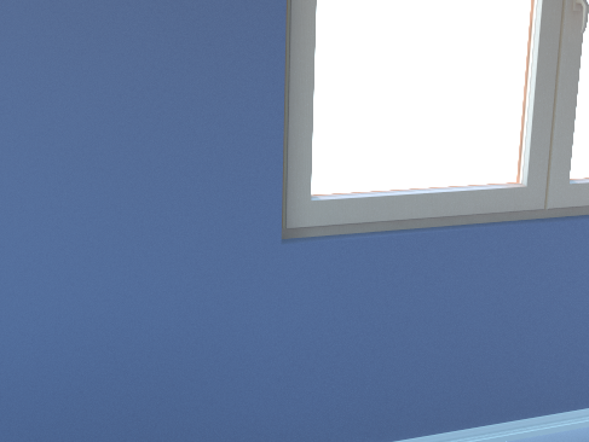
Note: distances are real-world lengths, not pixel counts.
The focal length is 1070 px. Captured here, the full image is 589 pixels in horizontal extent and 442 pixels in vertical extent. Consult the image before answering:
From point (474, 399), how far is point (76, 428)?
128 cm

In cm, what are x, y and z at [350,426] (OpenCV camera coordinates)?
(17, 62, 318)

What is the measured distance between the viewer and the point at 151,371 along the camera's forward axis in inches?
113

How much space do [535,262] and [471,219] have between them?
0.26 m

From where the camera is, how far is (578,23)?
3321 millimetres

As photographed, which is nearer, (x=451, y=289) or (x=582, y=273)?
(x=451, y=289)

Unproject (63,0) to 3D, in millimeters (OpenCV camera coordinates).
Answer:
(-551, -523, 2588)

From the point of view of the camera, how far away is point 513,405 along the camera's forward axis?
11.3ft

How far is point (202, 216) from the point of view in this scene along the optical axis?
112 inches

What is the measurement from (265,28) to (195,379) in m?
0.96

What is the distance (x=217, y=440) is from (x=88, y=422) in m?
0.38

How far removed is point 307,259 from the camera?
3.01 m

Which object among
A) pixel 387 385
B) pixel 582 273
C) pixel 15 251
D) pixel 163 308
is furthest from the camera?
pixel 582 273

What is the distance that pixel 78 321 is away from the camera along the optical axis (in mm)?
2747

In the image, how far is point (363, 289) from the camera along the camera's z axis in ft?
10.2

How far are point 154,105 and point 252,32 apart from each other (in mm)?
324

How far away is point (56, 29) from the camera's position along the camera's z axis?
8.50 ft

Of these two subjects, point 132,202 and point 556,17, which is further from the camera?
point 556,17

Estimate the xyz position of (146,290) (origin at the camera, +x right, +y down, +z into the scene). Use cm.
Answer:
(-39, 18, 282)

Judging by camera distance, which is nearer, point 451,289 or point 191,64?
point 191,64

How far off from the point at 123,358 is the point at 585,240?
1542 mm

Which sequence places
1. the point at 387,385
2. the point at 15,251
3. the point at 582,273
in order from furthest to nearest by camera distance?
the point at 582,273 > the point at 387,385 > the point at 15,251

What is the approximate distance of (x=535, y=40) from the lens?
129 inches
